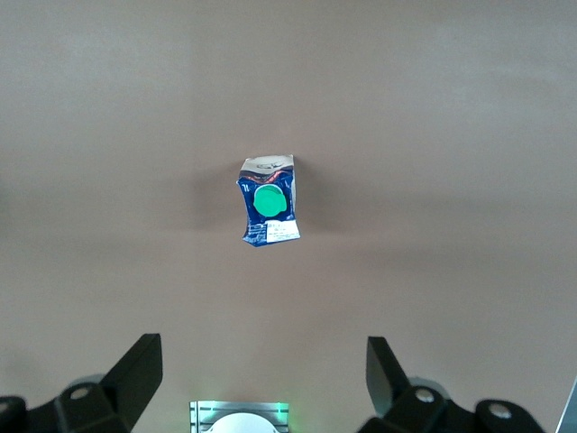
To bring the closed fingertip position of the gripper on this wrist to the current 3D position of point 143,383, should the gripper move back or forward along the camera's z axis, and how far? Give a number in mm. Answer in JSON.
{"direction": "back", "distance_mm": 33}

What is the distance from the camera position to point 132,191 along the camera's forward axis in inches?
21.91

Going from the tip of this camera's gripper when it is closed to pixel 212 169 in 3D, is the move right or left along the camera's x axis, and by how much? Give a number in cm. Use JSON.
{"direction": "left", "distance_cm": 11.3}

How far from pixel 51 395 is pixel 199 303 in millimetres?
360

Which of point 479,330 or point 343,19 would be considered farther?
point 479,330

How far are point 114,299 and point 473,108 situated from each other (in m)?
0.674

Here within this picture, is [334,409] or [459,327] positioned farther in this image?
[334,409]

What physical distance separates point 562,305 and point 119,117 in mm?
836

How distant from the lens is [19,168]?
1.773 feet

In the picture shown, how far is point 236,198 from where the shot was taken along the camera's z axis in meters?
0.566

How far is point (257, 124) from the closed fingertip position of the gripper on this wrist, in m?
0.422

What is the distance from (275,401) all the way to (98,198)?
50.4 cm

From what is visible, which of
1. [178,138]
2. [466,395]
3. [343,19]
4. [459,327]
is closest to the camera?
[343,19]

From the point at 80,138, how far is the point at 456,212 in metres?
0.613

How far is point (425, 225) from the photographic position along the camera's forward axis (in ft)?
1.931

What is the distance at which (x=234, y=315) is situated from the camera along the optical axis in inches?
24.79

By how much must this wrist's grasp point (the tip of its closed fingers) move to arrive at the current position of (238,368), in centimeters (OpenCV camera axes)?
(-8.9, 22.8, 50.1)

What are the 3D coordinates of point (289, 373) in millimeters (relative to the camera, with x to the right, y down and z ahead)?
(-2, 299, 671)

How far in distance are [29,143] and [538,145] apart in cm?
79.9

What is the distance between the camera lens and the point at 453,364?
2.220 feet

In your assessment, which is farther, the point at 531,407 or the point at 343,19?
the point at 531,407

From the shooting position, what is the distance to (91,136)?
20.84 inches

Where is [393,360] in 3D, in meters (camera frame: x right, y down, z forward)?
(0.038, 0.052, 0.128)

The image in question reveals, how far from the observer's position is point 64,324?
0.624 metres

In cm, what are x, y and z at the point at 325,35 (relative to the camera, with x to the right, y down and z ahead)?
(5.1, -26.2, 49.8)

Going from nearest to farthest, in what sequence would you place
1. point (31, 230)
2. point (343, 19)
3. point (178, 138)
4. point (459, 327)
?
point (343, 19) → point (178, 138) → point (31, 230) → point (459, 327)

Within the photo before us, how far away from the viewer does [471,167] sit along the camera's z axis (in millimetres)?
561
